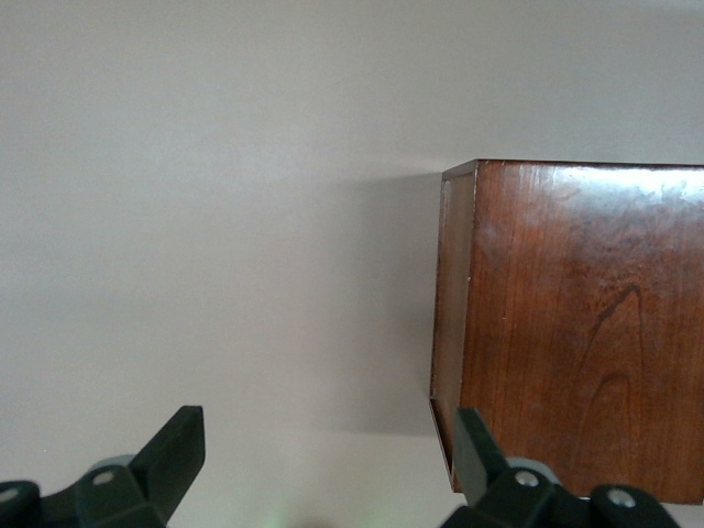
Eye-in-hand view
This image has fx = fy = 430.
Query: Find the depth of pixel (507, 164). Reply in plain English.
Result: Depth: 15.5 in.
Query: Tell which is farther away: pixel (231, 508) or pixel (477, 98). Reply in plain English.
Result: Farther: pixel (231, 508)
Query: Looking at this photo, would you say pixel (420, 391) is nearer to the camera than pixel (496, 194)? Return a boolean.
Result: False
Query: I'm wondering how far pixel (231, 508) is from pixel (477, 98). Reply in plain English.
Result: roughly 29.5 in
Query: How far back from the lens is pixel (264, 232)? Reply in plain English.
Result: The camera is 24.7 in from pixel (264, 232).
Query: Pixel (26, 377) — depth? Reply in plain English.
Result: Somewhere near 26.9 in.
